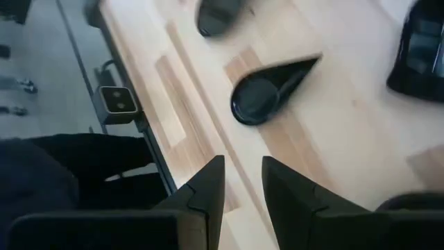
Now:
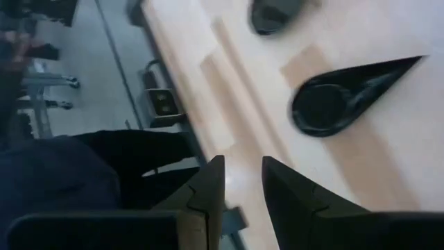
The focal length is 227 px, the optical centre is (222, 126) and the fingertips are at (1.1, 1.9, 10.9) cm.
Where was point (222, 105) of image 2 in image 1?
[174, 102]
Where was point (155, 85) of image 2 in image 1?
[111, 84]
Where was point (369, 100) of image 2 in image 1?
[289, 93]
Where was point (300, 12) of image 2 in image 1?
[239, 16]
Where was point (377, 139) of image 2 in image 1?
[299, 126]
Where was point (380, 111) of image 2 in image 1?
[298, 103]
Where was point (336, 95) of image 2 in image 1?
[267, 88]
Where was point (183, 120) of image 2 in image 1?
[138, 118]
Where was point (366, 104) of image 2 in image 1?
[287, 96]
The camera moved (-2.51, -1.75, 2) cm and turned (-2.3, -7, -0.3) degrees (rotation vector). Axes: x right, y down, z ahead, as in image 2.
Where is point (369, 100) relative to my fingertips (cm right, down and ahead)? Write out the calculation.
Match in image 1: (289, 93)
Lens distortion: small
Corrected for the turn = (289, 93) rotated by (2.3, 7, 0.3) degrees = (321, 82)
Parallax in x = 321 − 369 = -48 px
Pixels from centre = 321 − 222 = 99 px
Depth = (focal length × move right − pixels from centre × move ahead) / parallax = (227 × (-2.51) − 99 × 2) / (-48) = (-569.77 − 198) / (-48) = -767.77 / (-48) = 16.0 cm
Right of the camera = (x − centre x) × depth / focal length = (369 − 222) × 16.0 / 227 = 10.4 cm
Down from the camera = (y − centre y) × depth / focal length = (100 − 126) × 16.0 / 227 = -1.8 cm
Offset = (right, down, depth) − fingertips = (10.4, -1.8, 16.0) − (1.1, 1.9, 10.9) = (9.3, -3.7, 5.1) cm
Would closing now pinch that exact spot? no
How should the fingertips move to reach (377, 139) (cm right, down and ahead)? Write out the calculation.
Match in image 1: (299, 126)
Lens distortion: small
Corrected for the turn = (299, 126) rotated by (2.3, 7, 0.3) degrees = (332, 117)
Parallax in x = 332 − 377 = -45 px
Pixels from centre = 332 − 222 = 110 px
Depth = (focal length × move right − pixels from centre × move ahead) / parallax = (227 × (-2.51) − 110 × 2) / (-45) = (-569.77 − 220) / (-45) = -789.77 / (-45) = 17.6 cm
Right of the camera = (x − centre x) × depth / focal length = (377 − 222) × 17.6 / 227 = 12.0 cm
Down from the camera = (y − centre y) × depth / focal length = (139 − 126) × 17.6 / 227 = 1.0 cm
Offset = (right, down, depth) − fingertips = (12.0, 1.0, 17.6) − (1.1, 1.9, 10.9) = (10.9, -0.9, 6.7) cm
Would closing now pinch that exact spot? no
